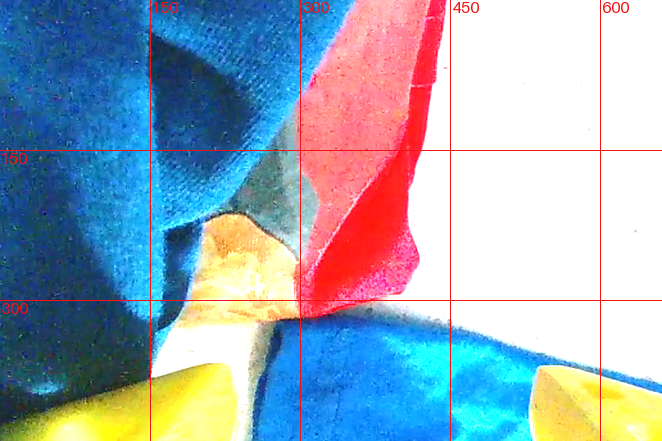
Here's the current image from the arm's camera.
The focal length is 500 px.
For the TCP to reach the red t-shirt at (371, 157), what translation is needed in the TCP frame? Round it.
Left 0 cm, up 4 cm and forward 3 cm
